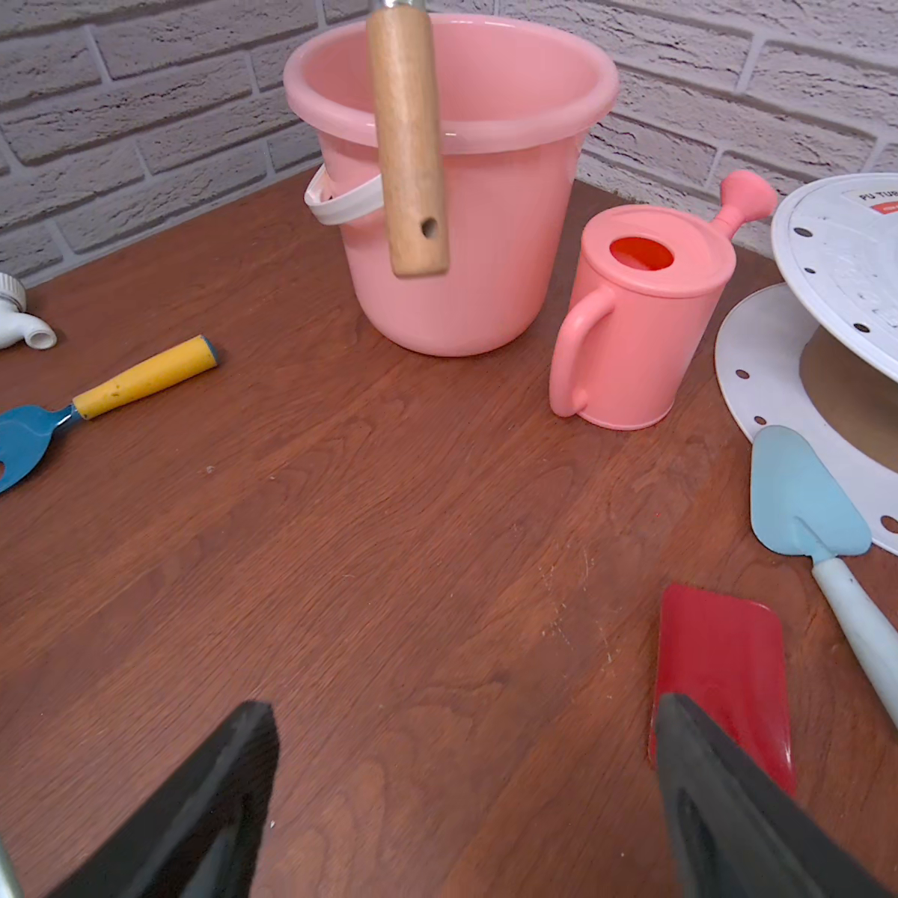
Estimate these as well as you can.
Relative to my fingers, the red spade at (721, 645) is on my right.
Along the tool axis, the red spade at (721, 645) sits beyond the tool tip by 14 cm.
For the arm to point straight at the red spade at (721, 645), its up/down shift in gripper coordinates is 12 cm down.
